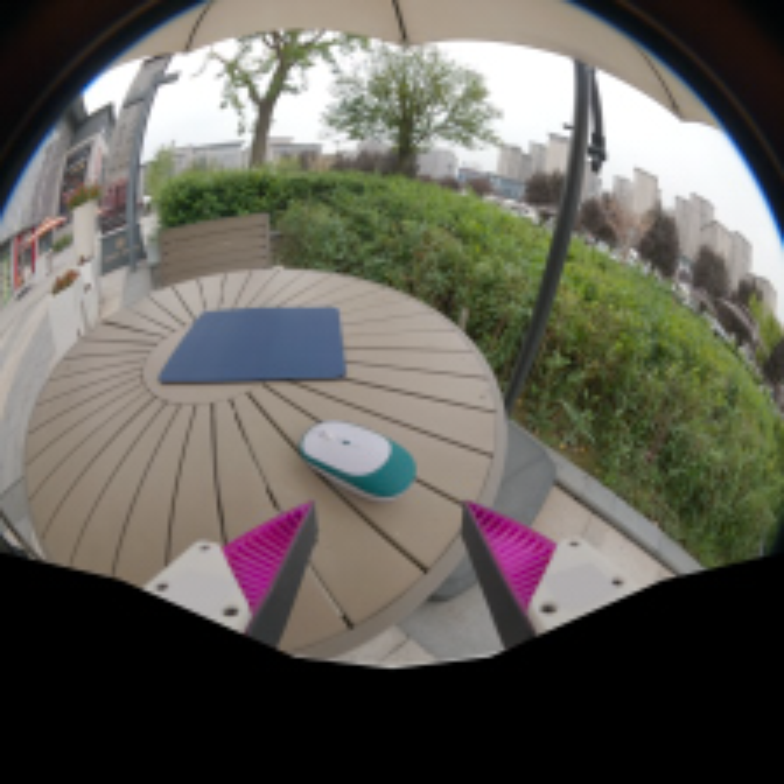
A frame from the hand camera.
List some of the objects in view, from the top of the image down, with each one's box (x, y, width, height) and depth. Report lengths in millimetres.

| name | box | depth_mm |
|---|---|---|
| wooden bench | [154, 214, 119, 73] | 997 |
| dark blue mouse pad | [158, 308, 188, 77] | 404 |
| white and teal mouse | [301, 420, 115, 80] | 245 |

